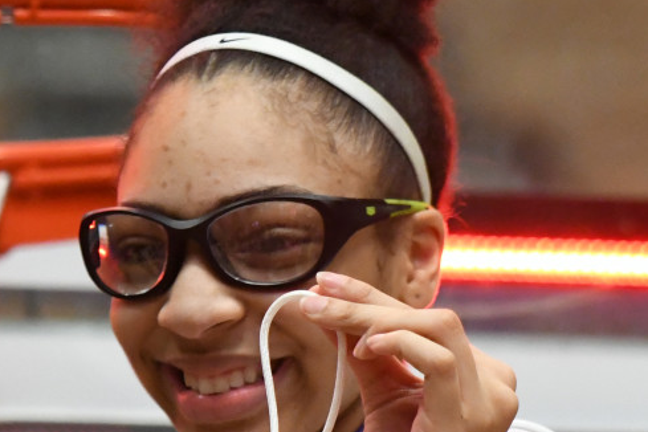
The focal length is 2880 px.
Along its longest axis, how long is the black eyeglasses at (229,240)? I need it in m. 0.16
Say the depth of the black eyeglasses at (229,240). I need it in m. 1.32
